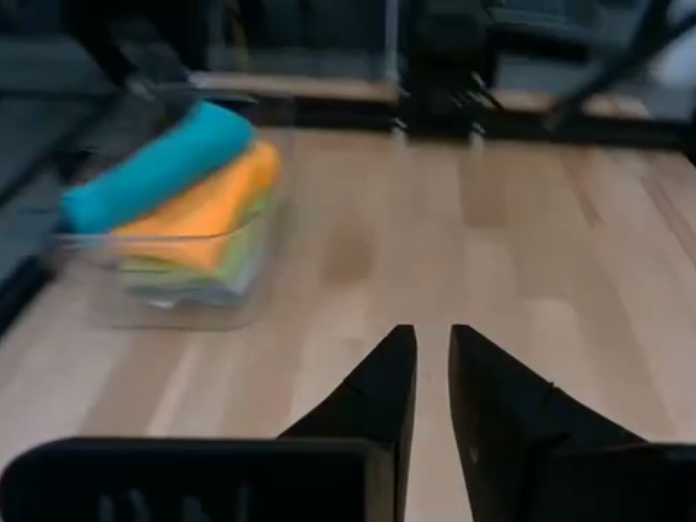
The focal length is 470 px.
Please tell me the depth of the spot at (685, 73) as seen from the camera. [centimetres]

I'd say 63.0cm.

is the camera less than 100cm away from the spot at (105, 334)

Yes

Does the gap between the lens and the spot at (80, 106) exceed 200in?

No

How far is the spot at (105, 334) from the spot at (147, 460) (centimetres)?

Close to 41.1cm.

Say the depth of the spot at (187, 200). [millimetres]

I'd say 399mm.

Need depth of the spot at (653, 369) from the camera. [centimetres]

About 35.8cm.

